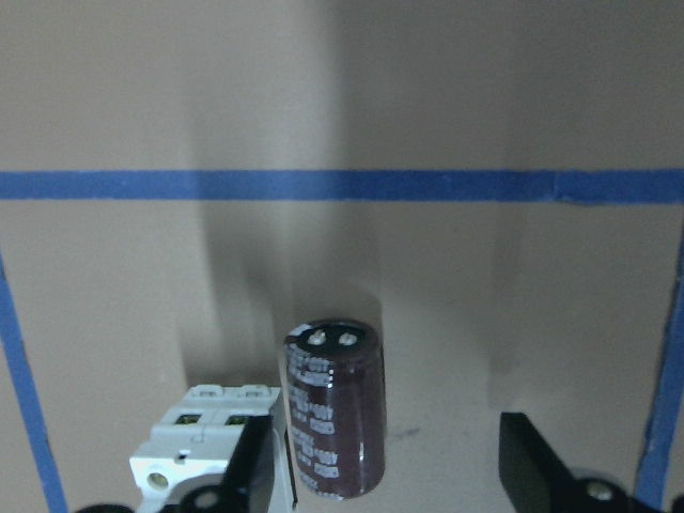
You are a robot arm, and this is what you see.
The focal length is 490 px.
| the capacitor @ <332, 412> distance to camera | 16.2 centimetres |
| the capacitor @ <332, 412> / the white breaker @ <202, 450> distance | 4.4 centimetres |
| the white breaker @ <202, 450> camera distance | 15.9 centimetres |
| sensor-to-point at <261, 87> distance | 15.3 centimetres |
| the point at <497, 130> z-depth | 14.9 centimetres |
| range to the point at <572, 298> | 16.5 centimetres |
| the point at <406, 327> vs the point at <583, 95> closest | the point at <583, 95> |
